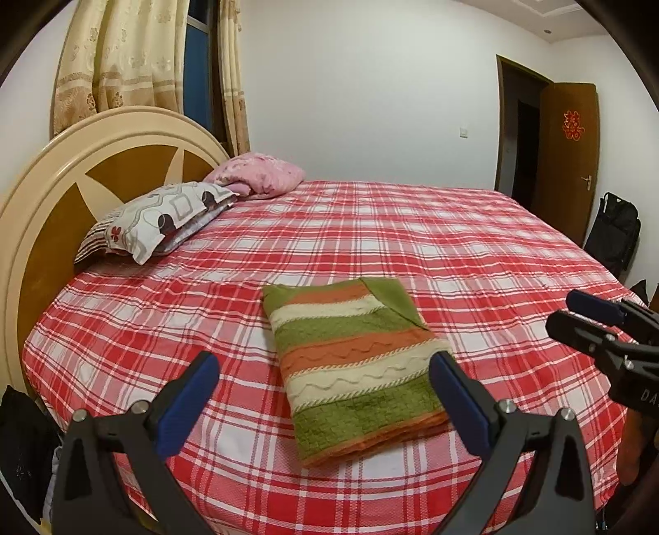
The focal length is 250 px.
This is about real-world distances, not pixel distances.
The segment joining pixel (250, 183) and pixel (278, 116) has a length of 1.239 meters.
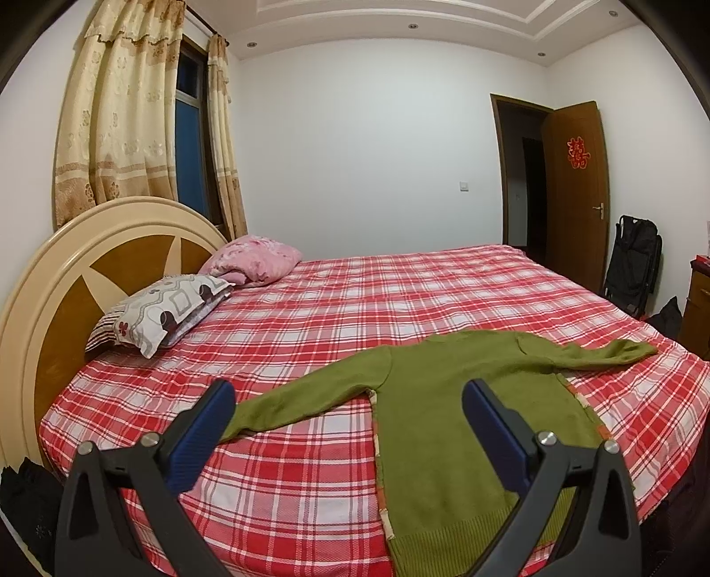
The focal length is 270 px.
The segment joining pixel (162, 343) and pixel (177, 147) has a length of 1.286 meters.
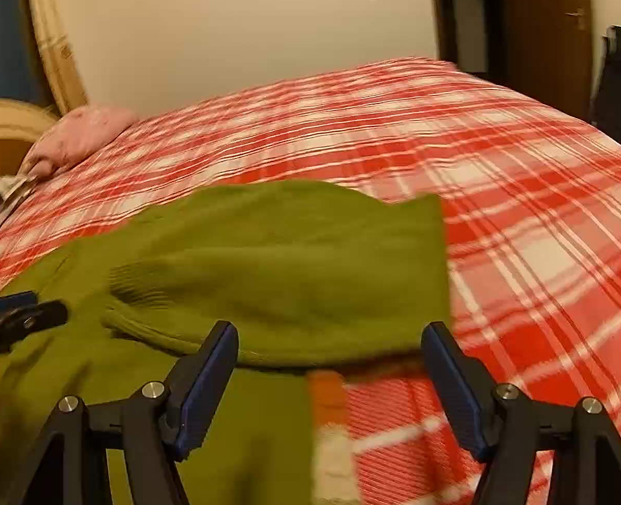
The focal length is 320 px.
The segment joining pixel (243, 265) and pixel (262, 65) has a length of 2.059 meters.
